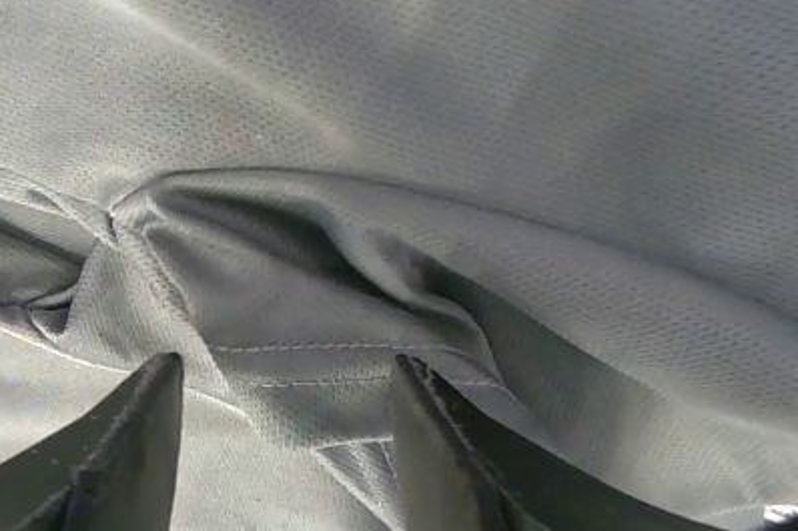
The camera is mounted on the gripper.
Current distance from fingertips to the grey cloth located at <287, 79>?
Answer: Approximately 0.054 metres.
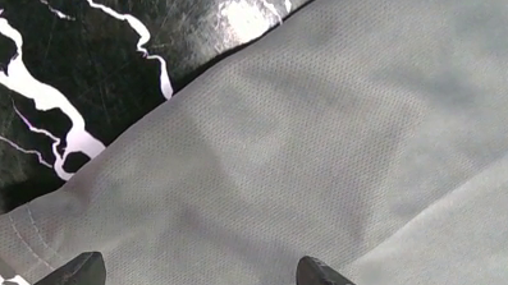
Current distance from fingertips to the grey cloth located at <413, 136>?
Answer: Approximately 0.101 metres.
